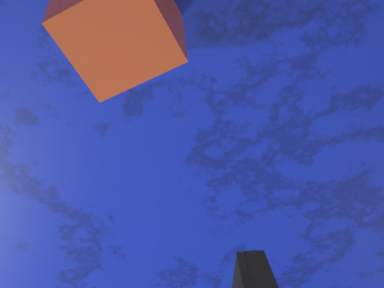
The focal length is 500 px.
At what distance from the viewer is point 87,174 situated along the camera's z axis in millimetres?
316

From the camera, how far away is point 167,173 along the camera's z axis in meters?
0.320

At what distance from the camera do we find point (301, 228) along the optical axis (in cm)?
36.2

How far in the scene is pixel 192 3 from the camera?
0.249 meters

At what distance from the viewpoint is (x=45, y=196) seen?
32.5cm

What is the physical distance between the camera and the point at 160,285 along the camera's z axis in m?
0.396

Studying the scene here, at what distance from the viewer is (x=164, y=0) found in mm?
222

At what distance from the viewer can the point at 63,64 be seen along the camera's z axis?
26.4 cm
